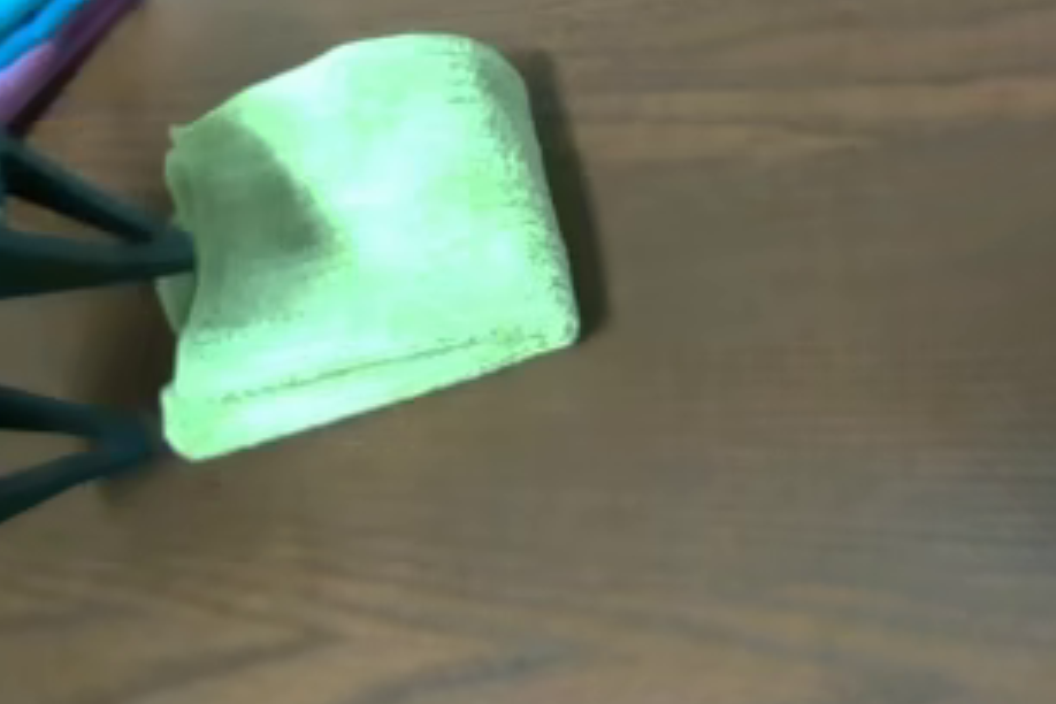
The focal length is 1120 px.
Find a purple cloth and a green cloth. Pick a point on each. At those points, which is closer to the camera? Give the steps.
Purple cloth: at (53, 56), depth ≈ 54.8 cm
Green cloth: at (374, 291), depth ≈ 37.9 cm
Compare the depths: 37.9 < 54.8
Closer to the camera: green cloth
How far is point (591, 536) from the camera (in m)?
0.354
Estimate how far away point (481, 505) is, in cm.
37.4
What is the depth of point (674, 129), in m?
0.398
